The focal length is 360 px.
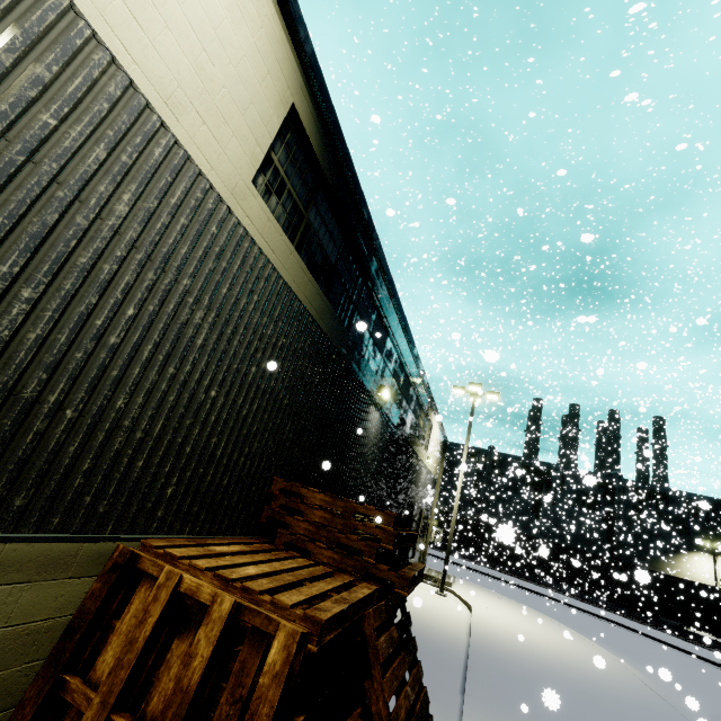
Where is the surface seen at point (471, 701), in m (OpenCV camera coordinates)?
(1.90, 5.85, 6.19)

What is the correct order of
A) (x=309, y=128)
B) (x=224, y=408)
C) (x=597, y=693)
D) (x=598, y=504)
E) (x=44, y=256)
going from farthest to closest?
(x=598, y=504), (x=597, y=693), (x=309, y=128), (x=224, y=408), (x=44, y=256)

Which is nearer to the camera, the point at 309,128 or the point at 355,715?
the point at 355,715

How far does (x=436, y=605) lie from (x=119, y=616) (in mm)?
13876

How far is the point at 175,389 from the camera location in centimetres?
370

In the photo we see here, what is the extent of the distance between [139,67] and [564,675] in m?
14.0

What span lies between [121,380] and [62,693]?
2.43 meters

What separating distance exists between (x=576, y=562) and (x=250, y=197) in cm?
732

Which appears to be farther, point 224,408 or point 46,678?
point 224,408

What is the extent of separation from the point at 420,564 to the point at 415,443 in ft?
30.4

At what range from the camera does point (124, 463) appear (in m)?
3.30

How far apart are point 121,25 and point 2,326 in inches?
97.0

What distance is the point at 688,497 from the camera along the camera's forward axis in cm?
4781

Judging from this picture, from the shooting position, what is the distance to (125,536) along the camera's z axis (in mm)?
3350

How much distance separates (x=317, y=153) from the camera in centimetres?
553

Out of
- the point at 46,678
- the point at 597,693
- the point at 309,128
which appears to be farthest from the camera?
the point at 597,693

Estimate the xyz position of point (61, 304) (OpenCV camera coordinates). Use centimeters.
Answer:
(-222, -41, 268)

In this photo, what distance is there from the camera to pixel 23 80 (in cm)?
232

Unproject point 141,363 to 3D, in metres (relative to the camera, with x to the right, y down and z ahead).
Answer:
(-2.02, 0.03, 3.32)

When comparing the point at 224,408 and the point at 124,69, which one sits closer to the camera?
the point at 124,69

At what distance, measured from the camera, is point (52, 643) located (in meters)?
2.93

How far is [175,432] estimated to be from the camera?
377cm

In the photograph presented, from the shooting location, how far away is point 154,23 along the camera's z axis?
3.03m
